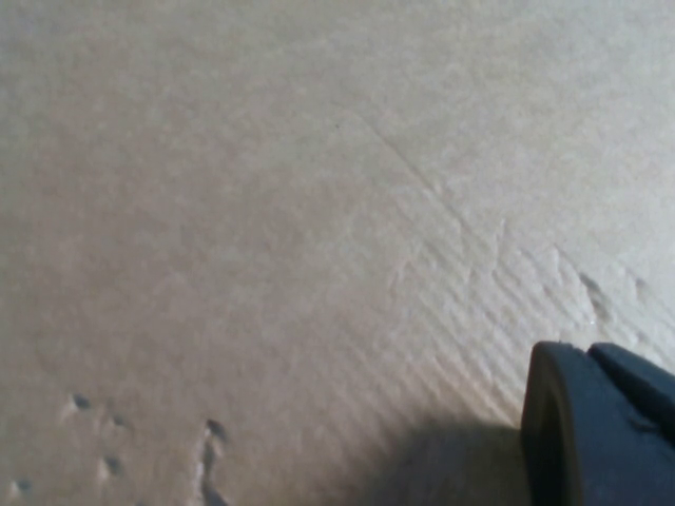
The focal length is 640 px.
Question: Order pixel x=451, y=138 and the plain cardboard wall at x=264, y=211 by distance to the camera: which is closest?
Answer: plain cardboard wall at x=264, y=211

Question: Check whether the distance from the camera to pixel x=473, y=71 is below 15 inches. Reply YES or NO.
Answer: YES.

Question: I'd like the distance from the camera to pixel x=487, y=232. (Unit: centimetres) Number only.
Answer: 14.1

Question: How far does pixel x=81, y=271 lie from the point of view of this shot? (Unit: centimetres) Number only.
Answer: 11.6

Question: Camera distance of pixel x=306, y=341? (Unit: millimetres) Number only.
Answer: 118

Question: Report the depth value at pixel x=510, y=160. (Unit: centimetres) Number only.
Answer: 15.2

